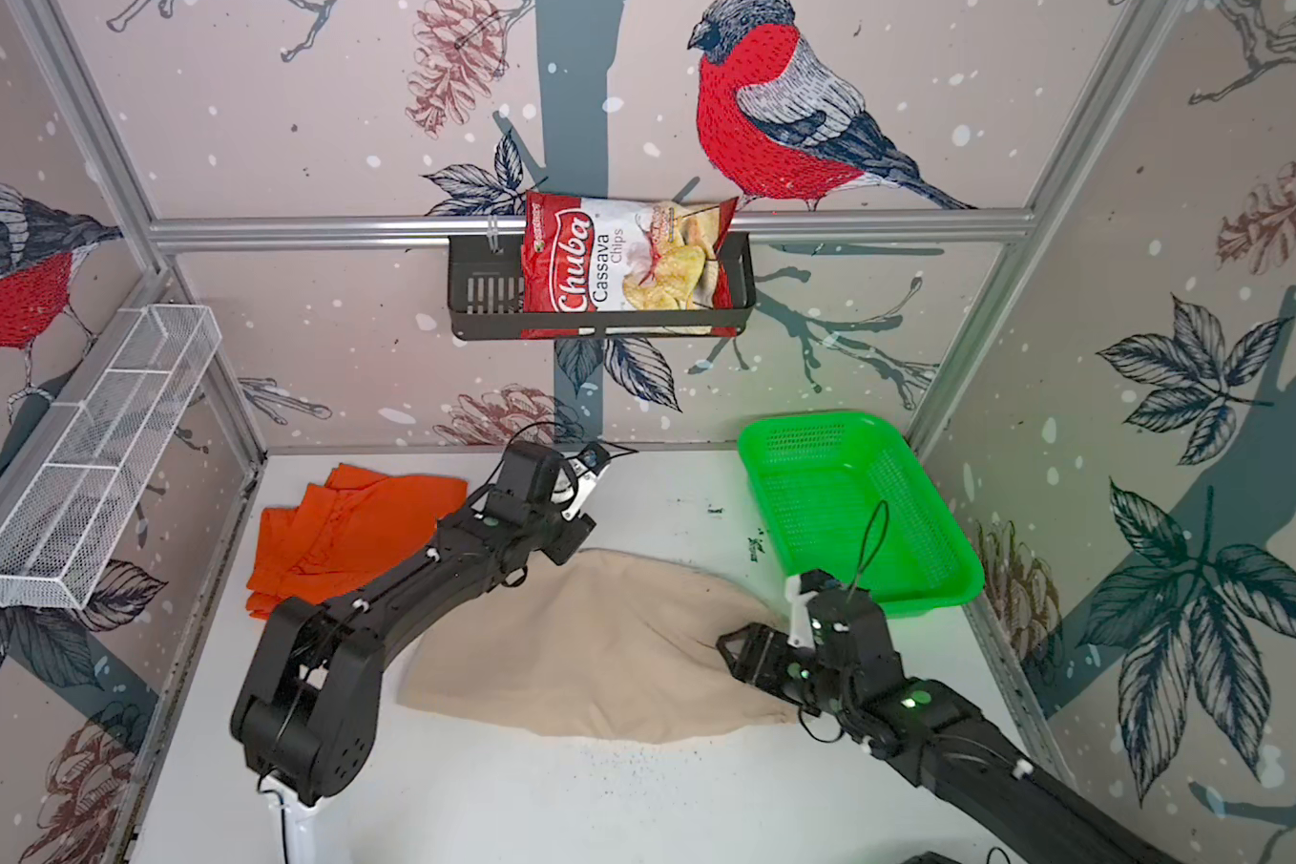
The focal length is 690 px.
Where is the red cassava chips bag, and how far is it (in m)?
(584, 253), 0.889 m
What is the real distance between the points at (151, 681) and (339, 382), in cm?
53.5
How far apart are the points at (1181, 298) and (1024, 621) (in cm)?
46.9
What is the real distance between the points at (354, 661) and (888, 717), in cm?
44.4
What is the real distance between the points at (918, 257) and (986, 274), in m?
0.108
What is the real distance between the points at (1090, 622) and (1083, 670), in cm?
6.9
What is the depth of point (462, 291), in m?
0.955
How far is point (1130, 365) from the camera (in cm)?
79.7
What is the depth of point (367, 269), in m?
1.016
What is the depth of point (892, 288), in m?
1.045
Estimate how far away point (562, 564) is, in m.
0.848
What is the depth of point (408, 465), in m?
1.197
